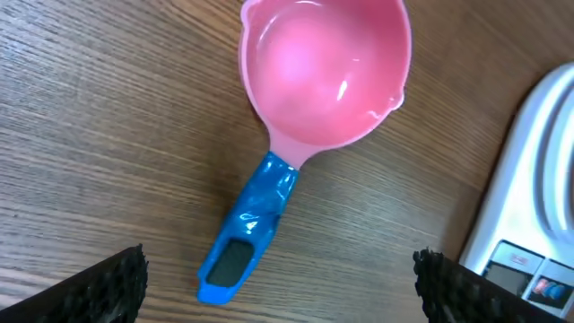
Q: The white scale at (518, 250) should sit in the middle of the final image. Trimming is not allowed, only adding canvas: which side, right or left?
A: Right.
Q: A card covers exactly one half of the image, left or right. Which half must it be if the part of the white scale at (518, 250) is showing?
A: Left.
